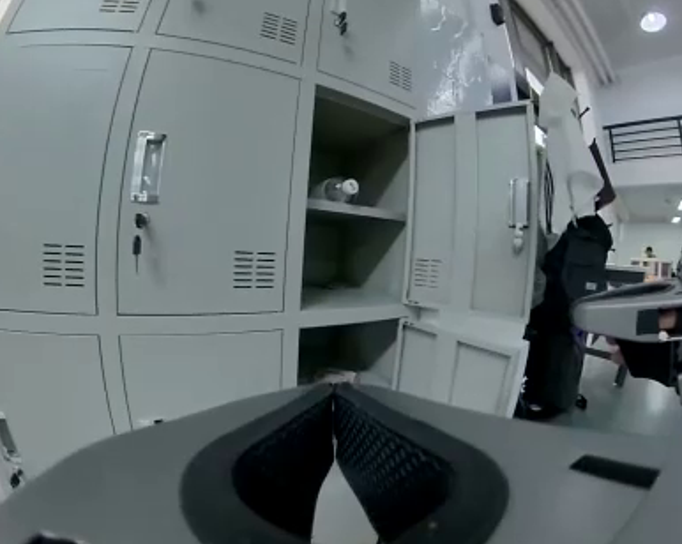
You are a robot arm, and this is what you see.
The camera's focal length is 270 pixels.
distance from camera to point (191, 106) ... 0.332 m
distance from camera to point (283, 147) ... 0.413 m
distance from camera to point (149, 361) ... 0.347 m
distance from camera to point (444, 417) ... 0.081 m
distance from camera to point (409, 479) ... 0.067 m
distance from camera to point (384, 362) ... 0.701 m
